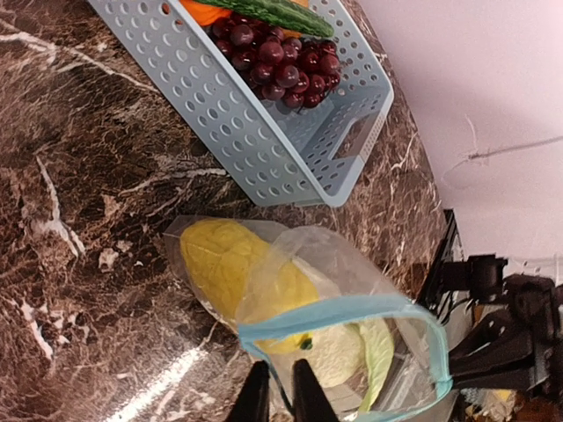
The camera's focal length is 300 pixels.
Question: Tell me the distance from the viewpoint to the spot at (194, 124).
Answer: That's 22.0 centimetres.

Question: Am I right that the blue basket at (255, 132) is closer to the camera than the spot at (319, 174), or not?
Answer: Yes.

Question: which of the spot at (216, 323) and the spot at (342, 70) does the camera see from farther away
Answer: The spot at (342, 70) sits farther back.

